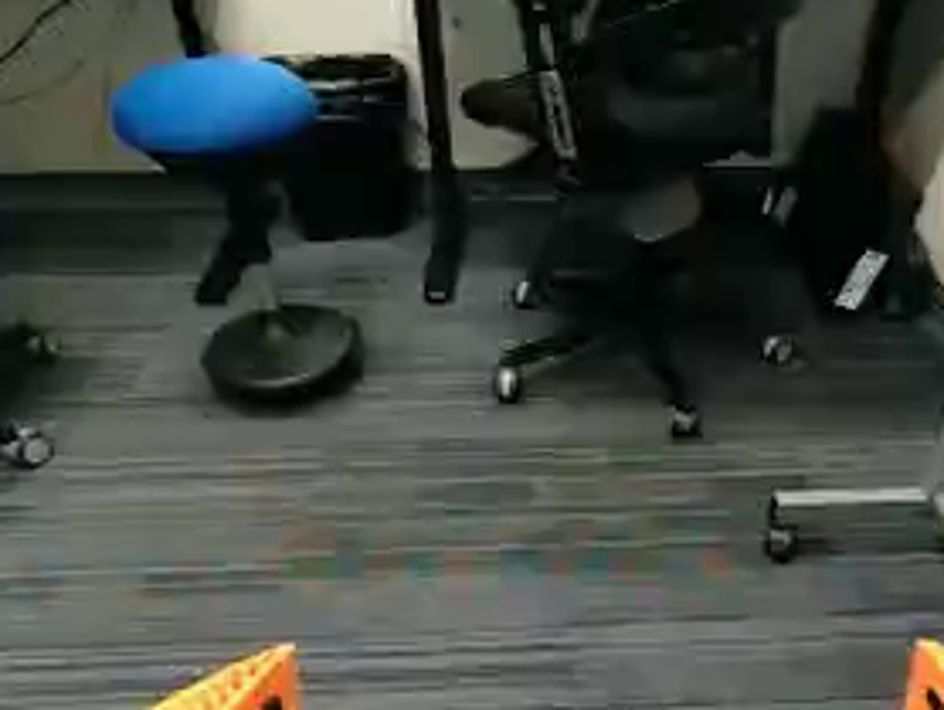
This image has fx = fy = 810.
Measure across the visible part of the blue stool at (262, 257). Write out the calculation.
Physical span ≈ 60.3 cm
Edge pixels: (197, 61), (310, 399)
Span in pixels = √((310 − 197)² + (399 − 61)²) = 356 px
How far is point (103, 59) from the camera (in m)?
2.090
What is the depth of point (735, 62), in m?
1.333
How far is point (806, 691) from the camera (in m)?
1.151
